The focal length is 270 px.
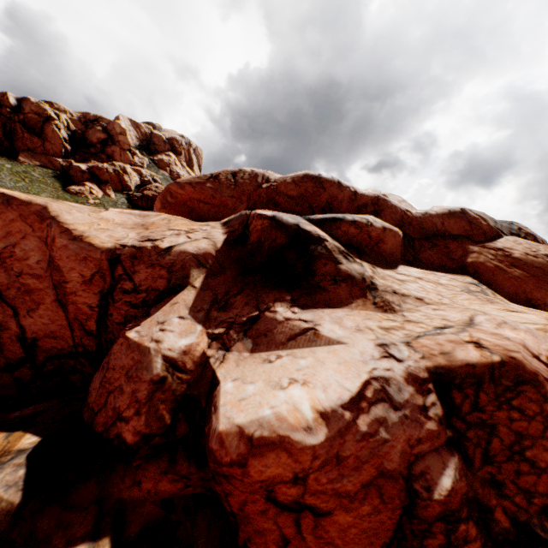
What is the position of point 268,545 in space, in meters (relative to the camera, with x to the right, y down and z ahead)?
(-0.15, 7.45, 7.53)

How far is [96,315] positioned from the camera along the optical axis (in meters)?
14.4

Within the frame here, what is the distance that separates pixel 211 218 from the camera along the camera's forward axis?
2372cm

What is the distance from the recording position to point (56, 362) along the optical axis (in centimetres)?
1505

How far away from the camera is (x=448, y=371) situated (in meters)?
9.01

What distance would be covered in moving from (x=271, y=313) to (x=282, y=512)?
713 cm

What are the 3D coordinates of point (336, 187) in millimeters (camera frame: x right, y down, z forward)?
(4822, -6684, 21281)

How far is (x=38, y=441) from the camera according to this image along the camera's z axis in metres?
9.38

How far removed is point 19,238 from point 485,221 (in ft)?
108

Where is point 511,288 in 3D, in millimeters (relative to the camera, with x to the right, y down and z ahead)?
(15948, 948, 18391)

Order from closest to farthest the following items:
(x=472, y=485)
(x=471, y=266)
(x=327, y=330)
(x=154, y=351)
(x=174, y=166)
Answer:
(x=472, y=485), (x=154, y=351), (x=327, y=330), (x=471, y=266), (x=174, y=166)

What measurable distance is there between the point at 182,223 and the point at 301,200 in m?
9.22

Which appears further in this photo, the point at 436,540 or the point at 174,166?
the point at 174,166

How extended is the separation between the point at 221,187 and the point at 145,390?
58.1 feet

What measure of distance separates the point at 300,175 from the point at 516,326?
17.2 m

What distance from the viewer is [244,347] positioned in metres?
11.8

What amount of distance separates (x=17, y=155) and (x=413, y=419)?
70.3 meters

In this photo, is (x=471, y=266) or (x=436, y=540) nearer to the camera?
(x=436, y=540)

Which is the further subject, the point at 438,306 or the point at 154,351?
the point at 438,306

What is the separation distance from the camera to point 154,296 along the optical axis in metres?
13.9

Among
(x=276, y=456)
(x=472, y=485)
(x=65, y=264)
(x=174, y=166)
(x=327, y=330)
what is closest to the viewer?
(x=276, y=456)

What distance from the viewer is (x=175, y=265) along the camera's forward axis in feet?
46.8

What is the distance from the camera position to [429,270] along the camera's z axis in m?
19.0
